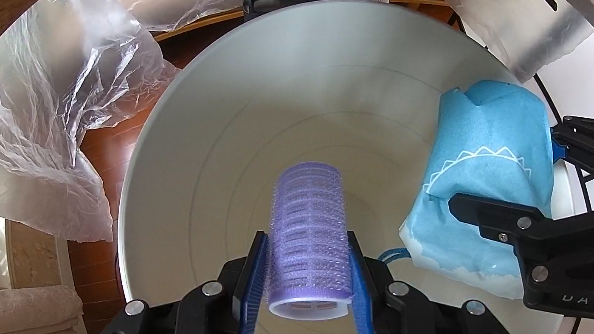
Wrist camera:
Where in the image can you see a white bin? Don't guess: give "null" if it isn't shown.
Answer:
170,139
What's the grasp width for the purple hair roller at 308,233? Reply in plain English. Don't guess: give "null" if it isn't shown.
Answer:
The real-world width of the purple hair roller at 308,233 is close to 34 millimetres.
